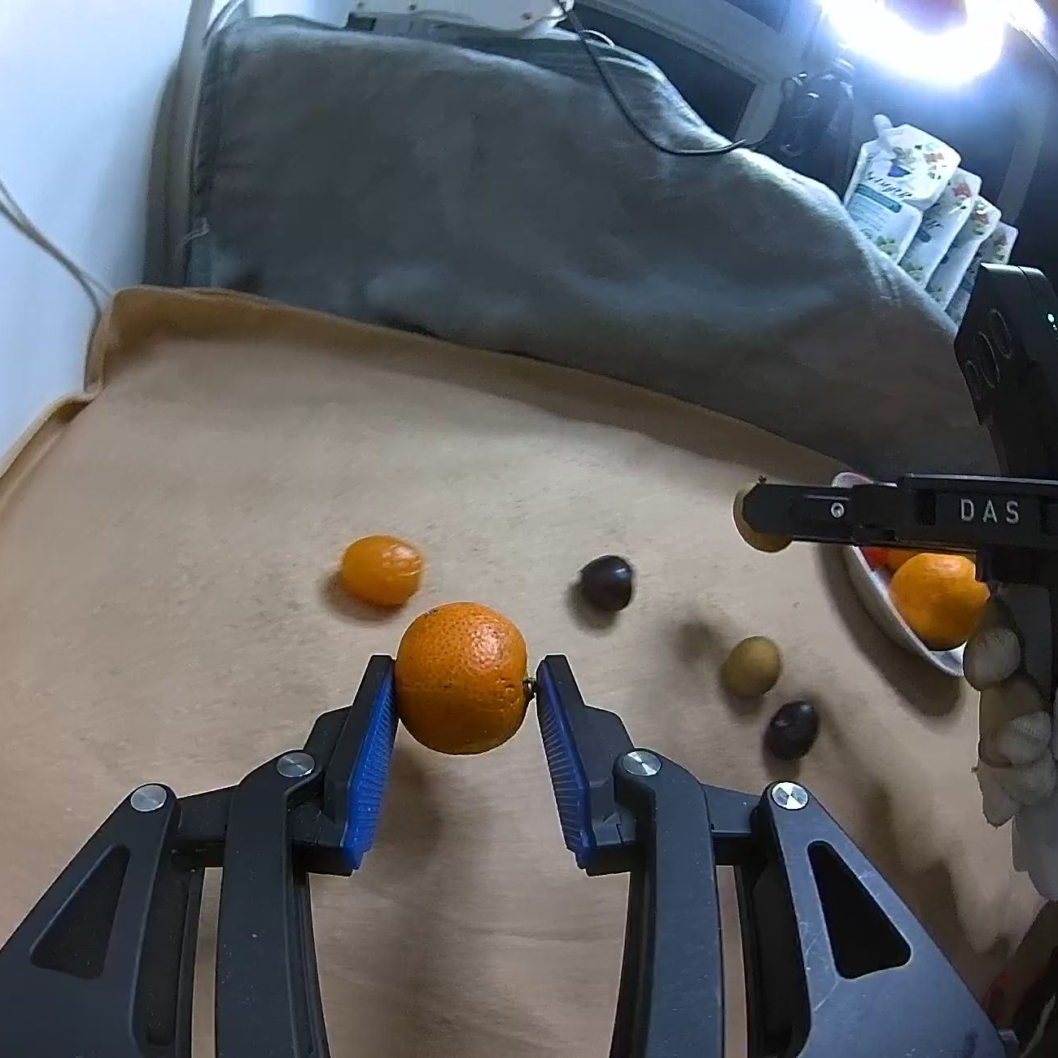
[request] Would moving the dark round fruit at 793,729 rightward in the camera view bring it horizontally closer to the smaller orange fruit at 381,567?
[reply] no
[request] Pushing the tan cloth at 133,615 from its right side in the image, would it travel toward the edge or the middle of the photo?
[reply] the edge
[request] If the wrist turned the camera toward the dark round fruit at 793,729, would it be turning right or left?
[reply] right
